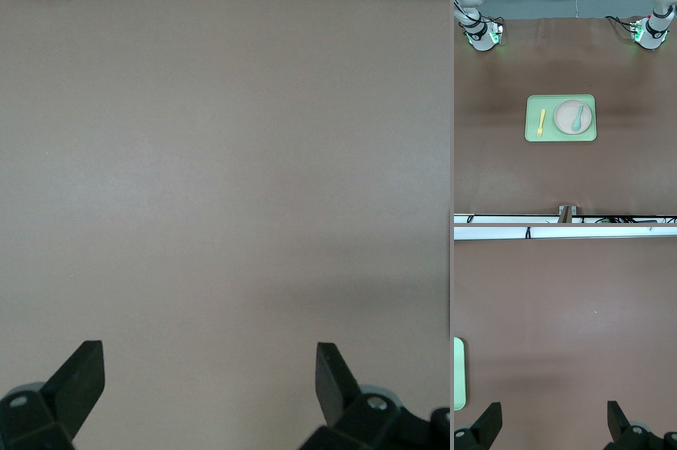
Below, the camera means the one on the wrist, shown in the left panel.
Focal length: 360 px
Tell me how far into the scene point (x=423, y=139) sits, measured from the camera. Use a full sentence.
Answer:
The z-distance from the camera to point (x=423, y=139) is 60.0cm.
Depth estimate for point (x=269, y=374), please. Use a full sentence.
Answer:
The estimated depth of point (x=269, y=374) from the camera is 62.2cm.
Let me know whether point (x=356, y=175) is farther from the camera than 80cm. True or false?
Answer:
false
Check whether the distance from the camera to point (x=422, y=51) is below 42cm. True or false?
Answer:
false
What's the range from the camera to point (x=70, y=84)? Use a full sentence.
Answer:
Looking through the camera, point (x=70, y=84) is about 62.1cm away.
